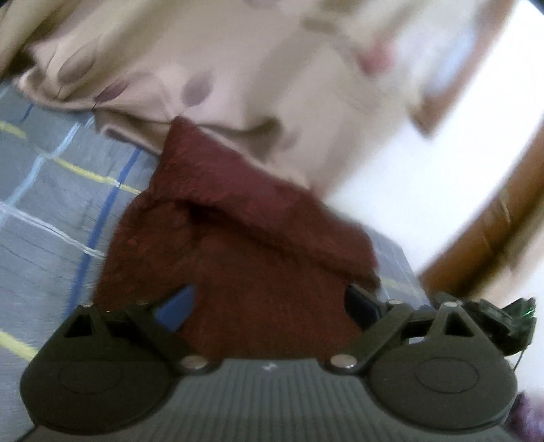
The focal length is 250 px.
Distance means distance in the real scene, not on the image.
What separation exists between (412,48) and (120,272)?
25.57 inches

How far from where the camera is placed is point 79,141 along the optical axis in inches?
9.92

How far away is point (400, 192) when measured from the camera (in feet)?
2.17

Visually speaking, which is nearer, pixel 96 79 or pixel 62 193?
pixel 62 193

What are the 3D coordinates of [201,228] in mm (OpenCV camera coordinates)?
(-72, 4, 261)

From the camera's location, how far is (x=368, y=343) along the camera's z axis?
0.219 ft

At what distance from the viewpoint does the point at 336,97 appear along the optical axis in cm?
47.4

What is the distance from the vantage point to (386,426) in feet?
0.11

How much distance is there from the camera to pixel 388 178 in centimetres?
62.8

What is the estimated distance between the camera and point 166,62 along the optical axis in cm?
36.9

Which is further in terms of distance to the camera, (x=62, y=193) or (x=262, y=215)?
(x=262, y=215)

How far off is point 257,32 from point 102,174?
36.6 centimetres

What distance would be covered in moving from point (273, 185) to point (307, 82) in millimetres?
194

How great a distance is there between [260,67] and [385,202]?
1.627 ft

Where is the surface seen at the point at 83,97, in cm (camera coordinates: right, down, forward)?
(-30.5, -21.0, 29.0)

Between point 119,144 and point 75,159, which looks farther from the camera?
point 119,144

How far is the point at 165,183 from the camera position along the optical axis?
0.855 ft
